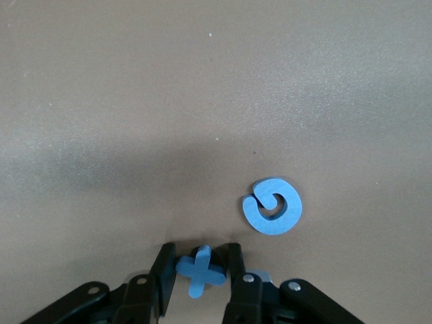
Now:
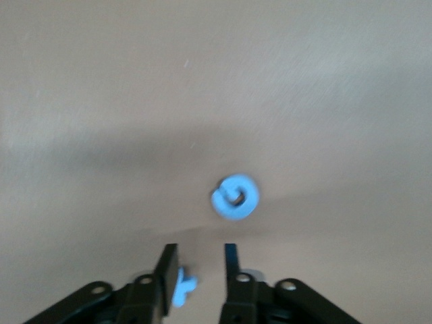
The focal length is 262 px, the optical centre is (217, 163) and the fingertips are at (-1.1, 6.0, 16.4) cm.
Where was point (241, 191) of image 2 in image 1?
[279, 198]
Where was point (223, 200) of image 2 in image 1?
[257, 208]
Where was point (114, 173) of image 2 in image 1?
[121, 178]
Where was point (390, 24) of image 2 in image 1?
out of view
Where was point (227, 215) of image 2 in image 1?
[263, 228]
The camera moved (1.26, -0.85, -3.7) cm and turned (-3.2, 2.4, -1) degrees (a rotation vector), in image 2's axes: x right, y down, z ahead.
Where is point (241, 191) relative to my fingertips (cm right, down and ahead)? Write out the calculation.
Same point in image 1: (279, 198)
Lens distortion: small
Without the rotation = (279, 198) rotated by (3.2, -2.4, 1) degrees = (267, 184)
Disparity in x = 267 - 241 = 26 px
Pixels from centre = 267 - 217 = 50 px
Depth = (focal length · move right - pixels from centre · move ahead) / disparity = (262 · 1.26 - 50 · (-3.7)) / 26 = (330.12 - (-185)) / 26 = 515.12 / 26 = 19.8 cm
Right of the camera = (x - centre x) · depth / focal length = (241 - 217) · 19.8 / 262 = 1.8 cm
Down from the camera = (y - centre y) · depth / focal length = (191 - 163) · 19.8 / 262 = 2.1 cm
Offset = (right, down, depth) - fingertips = (1.8, 2.1, 19.8) - (-1.1, 6.0, 16.4) = (2.9, -3.9, 3.4) cm
If I closed now, would that point be between the fingertips? no
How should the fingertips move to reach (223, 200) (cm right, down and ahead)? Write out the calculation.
Same point in image 1: (257, 208)
Lens distortion: small
Without the rotation = (257, 208) rotated by (3.2, -2.4, 1) degrees = (245, 193)
Disparity in x = 245 - 223 = 22 px
Pixels from centre = 245 - 217 = 28 px
Depth = (focal length · move right - pixels from centre · move ahead) / disparity = (262 · 1.26 - 28 · (-3.7)) / 22 = (330.12 - (-103.6)) / 22 = 433.72 / 22 = 19.7 cm
Right of the camera = (x - centre x) · depth / focal length = (223 - 217) · 19.7 / 262 = 0.5 cm
Down from the camera = (y - centre y) · depth / focal length = (200 - 163) · 19.7 / 262 = 2.8 cm
Offset = (right, down, depth) - fingertips = (0.5, 2.8, 19.7) - (-1.1, 6.0, 16.4) = (1.6, -3.2, 3.3) cm
If I closed now, would that point be between the fingertips? no
